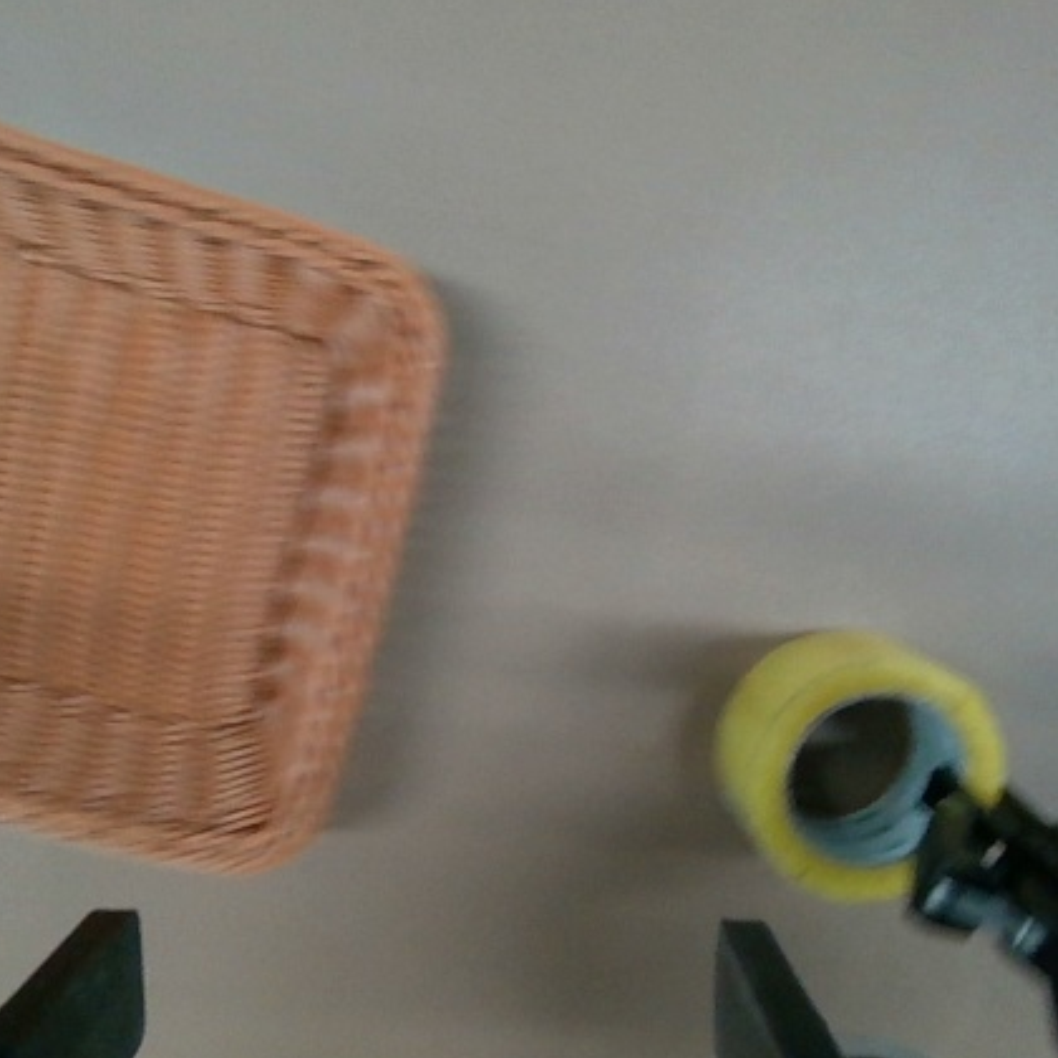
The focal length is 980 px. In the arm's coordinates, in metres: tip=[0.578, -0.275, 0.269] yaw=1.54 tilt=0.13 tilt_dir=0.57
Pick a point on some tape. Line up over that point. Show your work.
Tape: at (845, 842)
Where the gripper would land: (422, 626)
Error right in the picture ≈ 0.182 m
Error up in the picture ≈ -0.097 m
Picture right, in the arm's axes = (cos(yaw), sin(yaw)) = (cos(1.54), sin(1.54)) = (0.031, 1.000)
Picture up, in the arm's axes = (-sin(yaw), cos(yaw)) = (-1.000, 0.031)
Move = error right × picture right + error up × picture up = 0.182 × (0.031, 1.000) + (-0.097) × (-1.000, 0.031) = (0.103, 0.179) m
Target = tip + move = (0.578, -0.275) + (0.103, 0.179) = (0.681, -0.096) m
Distance to move = √(0.103² + 0.179²) = 0.207 m
Lined up before moving (within 0.02 m)? 0.207 ≥ 0.02, so no
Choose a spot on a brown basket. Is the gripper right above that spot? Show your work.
Brown basket: at (49, 426)
Where the gripper would land: (422, 626)
Error right in the picture ≈ -0.150 m
Error up in the picture ≈ 0.090 m
Picture right, in the arm's axes = (cos(yaw), sin(yaw)) = (cos(1.54), sin(1.54)) = (0.031, 1.000)
Picture up, in the arm's axes = (-sin(yaw), cos(yaw)) = (-1.000, 0.031)
Move = error right × picture right + error up × picture up = -0.150 × (0.031, 1.000) + 0.090 × (-1.000, 0.031) = (-0.095, -0.147) m
Target = tip + move = (0.578, -0.275) + (-0.095, -0.147) = (0.483, -0.422) m
Distance to move = √((-0.095)² + (-0.147)²) = 0.175 m
Lined up (within 0.02 m)? 0.175 ≥ 0.02, so no
